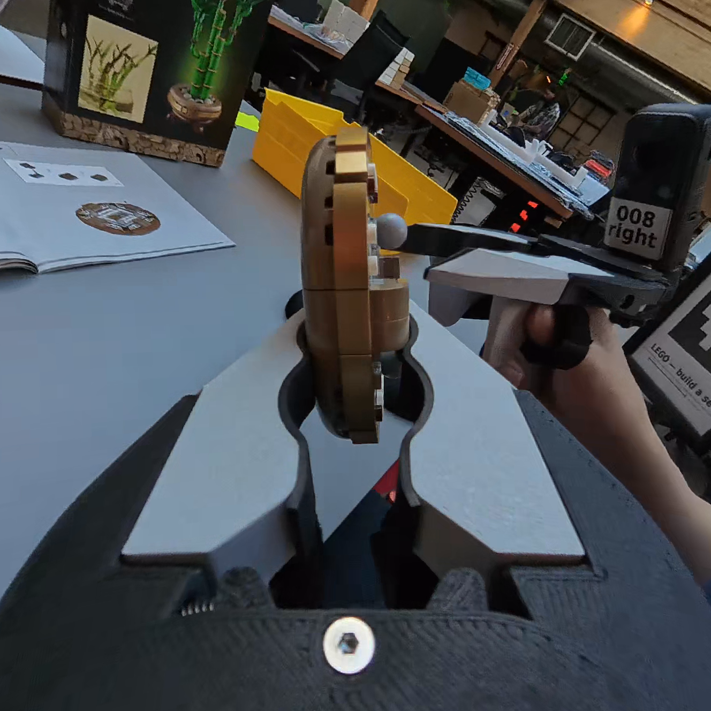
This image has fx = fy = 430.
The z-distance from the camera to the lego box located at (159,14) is 16.7 inches.
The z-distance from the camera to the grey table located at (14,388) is 9.6 inches.
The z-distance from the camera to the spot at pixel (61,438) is 9.3 inches.
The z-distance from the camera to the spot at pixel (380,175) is 30.3 inches.
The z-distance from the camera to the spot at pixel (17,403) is 9.4 inches.
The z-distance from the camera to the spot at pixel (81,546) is 2.6 inches.
